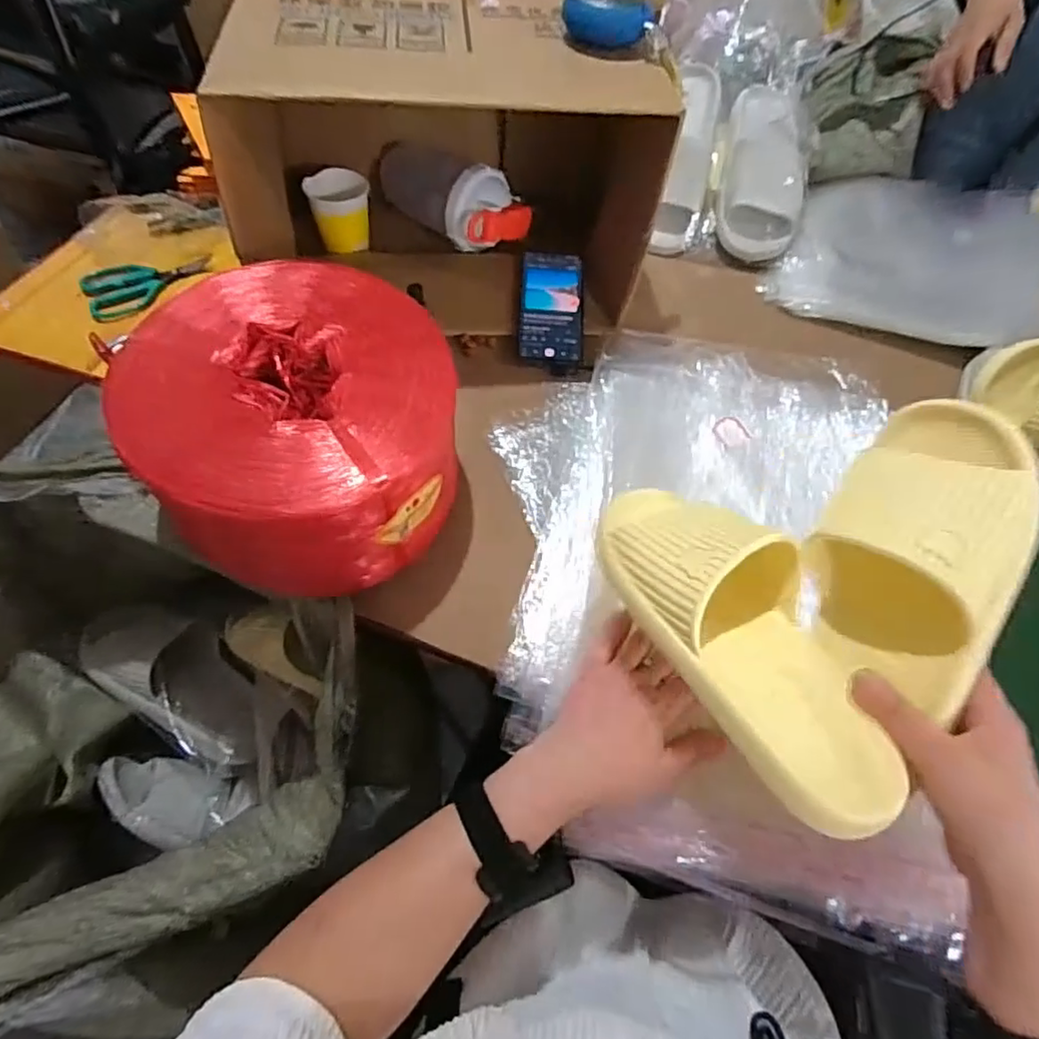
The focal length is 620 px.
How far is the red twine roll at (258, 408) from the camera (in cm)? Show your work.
Edges: (101, 405), (456, 405)
Physical span parallel to the image plane ≈ 31.7 cm
Span in the image = 456 - 101 = 355 px
Depth = focal length · physical span / span in the image = 620 · 31.7 / 355 = 55.4 cm
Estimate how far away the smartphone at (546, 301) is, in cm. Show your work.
Edges: (553, 254), (548, 363)
Physical span parallel to the image plane ≈ 12.8 cm
Span in the image = √((553 - 548)² + (363 - 254)²) = 109 px
Depth = focal length · physical span / span in the image = 620 · 12.8 / 109 = 72.8 cm
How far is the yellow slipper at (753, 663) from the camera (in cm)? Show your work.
Edges: (626, 491), (893, 822)
Physical span parallel to the image plane ≈ 28.0 cm
Span in the image = √((893 - 626)² + (822 - 491)²) = 425 px
Depth = focal length · physical span / span in the image = 620 · 28.0 / 425 = 40.8 cm
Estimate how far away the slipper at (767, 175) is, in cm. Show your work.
Edges: (774, 86), (751, 266)
Physical span parallel to the image plane ≈ 24.7 cm
Span in the image = √((774 - 751)² + (266 - 86)²) = 181 px
Depth = focal length · physical span / span in the image = 620 · 24.7 / 181 = 84.6 cm
